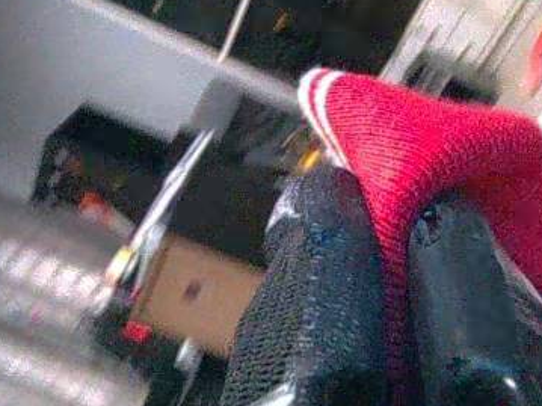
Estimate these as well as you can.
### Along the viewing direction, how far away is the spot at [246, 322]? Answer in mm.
69 mm

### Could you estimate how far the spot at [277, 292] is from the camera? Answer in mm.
67 mm

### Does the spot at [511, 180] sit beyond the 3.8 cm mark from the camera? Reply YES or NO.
YES

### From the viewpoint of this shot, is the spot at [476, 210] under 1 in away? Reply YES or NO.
NO

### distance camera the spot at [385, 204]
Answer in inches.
3.0 in

